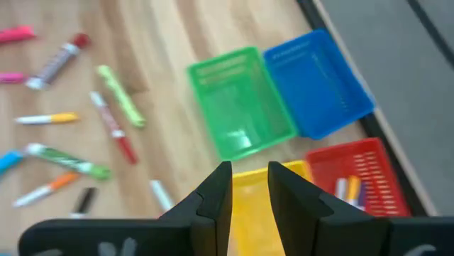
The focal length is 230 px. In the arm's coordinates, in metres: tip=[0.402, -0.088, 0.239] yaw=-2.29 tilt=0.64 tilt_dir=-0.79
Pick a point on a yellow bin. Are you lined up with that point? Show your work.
Yellow bin: at (247, 206)
Going straight down, the gripper lands at: (226, 187)
Gap right in the picture ≈ 0.032 m
Gap up in the picture ≈ -0.028 m
Picture right, in the arm's axes = (cos(yaw), sin(yaw)) = (cos(-2.29), sin(-2.29)) = (-0.659, -0.752)
Picture up, in the arm's axes = (-sin(yaw), cos(yaw)) = (0.752, -0.659)
Move = gap right × picture right + gap up × picture up = 0.032 × (-0.659, -0.752) + (-0.028) × (0.752, -0.659) = (-0.042, -0.006) m
Target = tip + move = (0.402, -0.088) + (-0.042, -0.006) = (0.360, -0.094) m
Distance to move = √((-0.042)² + (-0.006)²) = 0.042 m
Lined up (within 0.02 m)? 0.042 ≥ 0.02, so no
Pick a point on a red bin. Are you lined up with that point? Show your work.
Red bin: at (369, 153)
Going straight down, the gripper lands at: (226, 187)
Gap right in the picture ≈ 0.209 m
Gap up in the picture ≈ 0.048 m
Picture right, in the arm's axes = (cos(yaw), sin(yaw)) = (cos(-2.29), sin(-2.29)) = (-0.659, -0.752)
Picture up, in the arm's axes = (-sin(yaw), cos(yaw)) = (0.752, -0.659)
Move = gap right × picture right + gap up × picture up = 0.209 × (-0.659, -0.752) + 0.048 × (0.752, -0.659) = (-0.102, -0.189) m
Target = tip + move = (0.402, -0.088) + (-0.102, -0.189) = (0.300, -0.277) m
Distance to move = √((-0.102)² + (-0.189)²) = 0.215 m
Lined up (within 0.02 m)? 0.215 ≥ 0.02, so no
